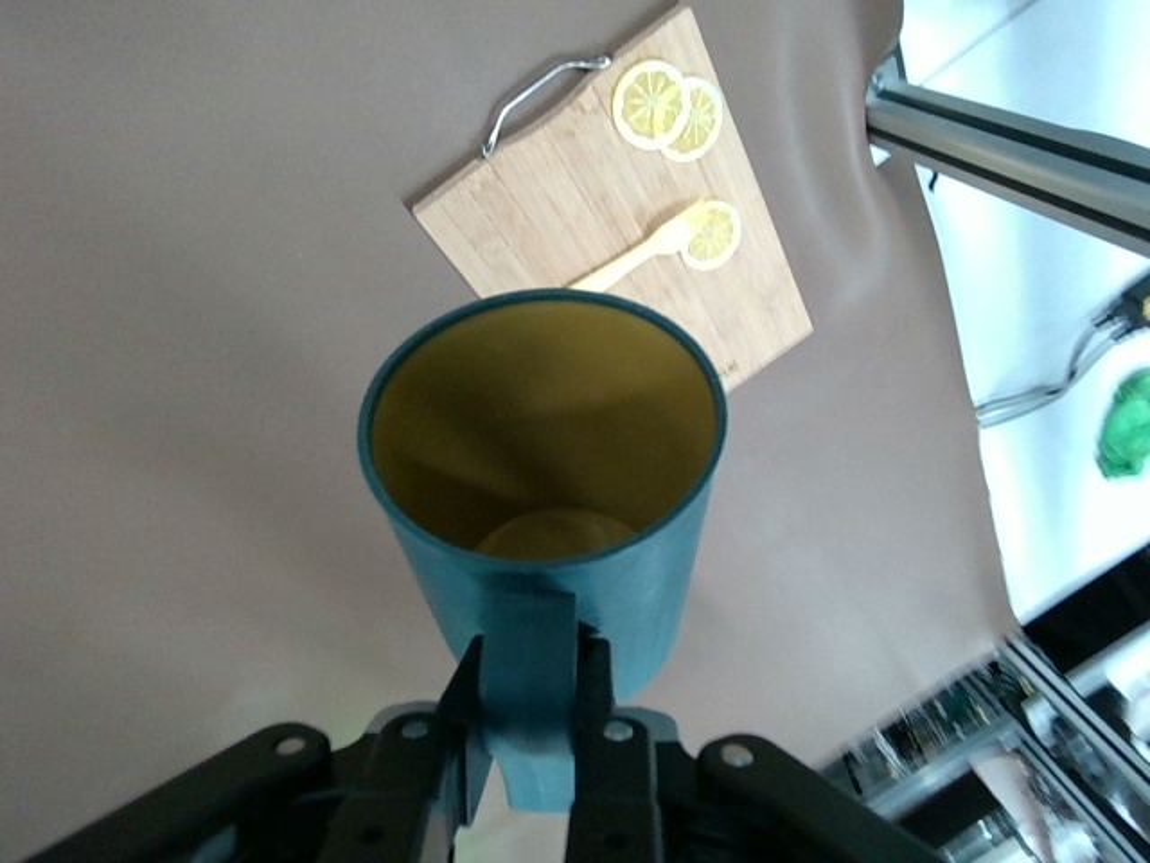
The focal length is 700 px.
### Give me the longest visible dimension of the cup near (541, 432).
4.1 inches

### Please work out how wide the cup near (541, 432) is.
2.6 inches

### Now determine: the bamboo cutting board near (565, 196) or the cup near (541, 432), which is farther from the camera?
the bamboo cutting board

### Next, the distance between the bamboo cutting board near (565, 196) and the cup near (541, 432).
14.7 inches

